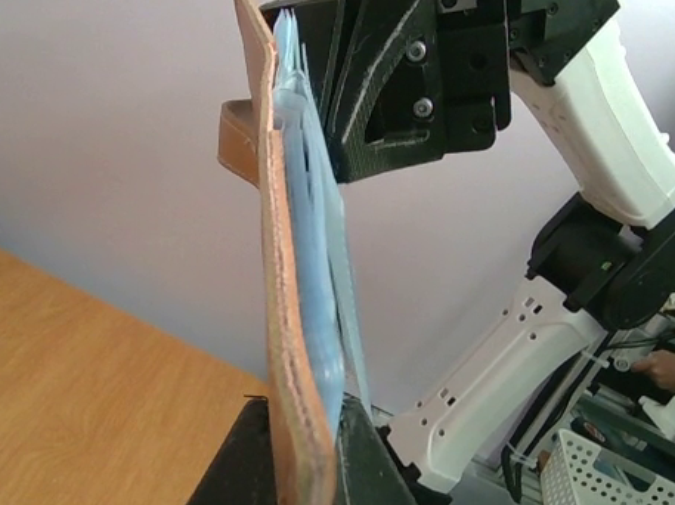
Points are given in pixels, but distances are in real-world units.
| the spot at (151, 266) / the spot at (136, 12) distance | 33.7 centimetres |
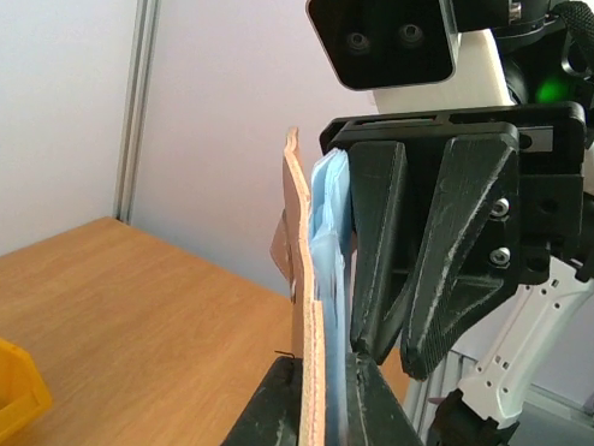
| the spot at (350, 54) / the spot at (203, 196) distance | 84.0 centimetres |
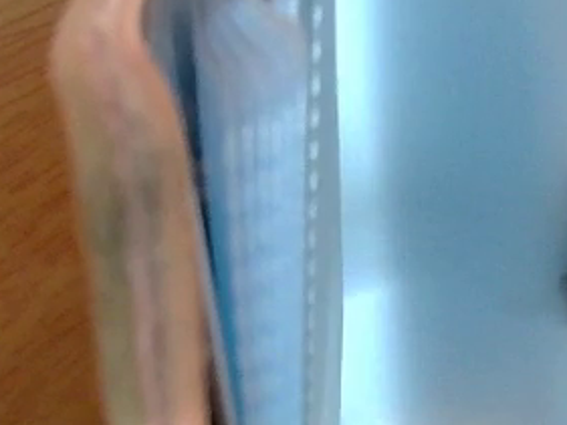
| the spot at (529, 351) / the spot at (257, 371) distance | 7.9 centimetres |
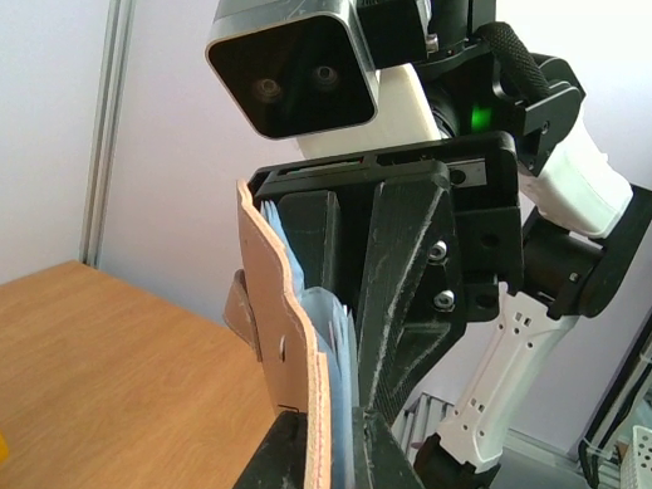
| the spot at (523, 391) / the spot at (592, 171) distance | 23.9 centimetres |
